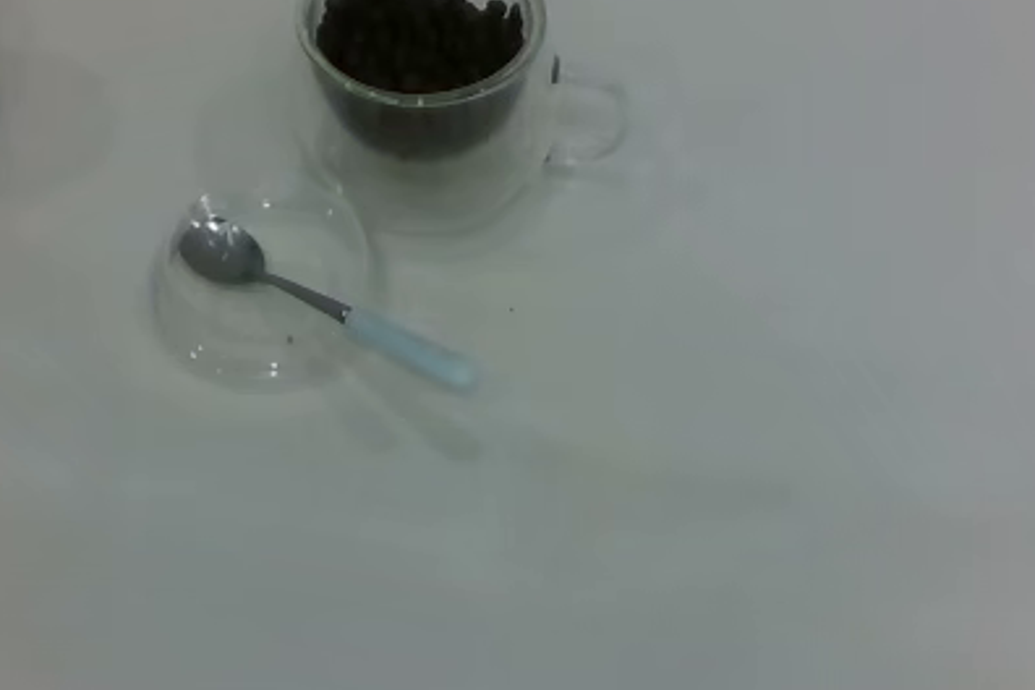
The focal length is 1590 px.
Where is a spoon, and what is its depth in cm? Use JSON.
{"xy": [223, 252], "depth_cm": 58.9}
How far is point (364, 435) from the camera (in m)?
0.553
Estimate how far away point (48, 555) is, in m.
0.526
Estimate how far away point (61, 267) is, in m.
0.589
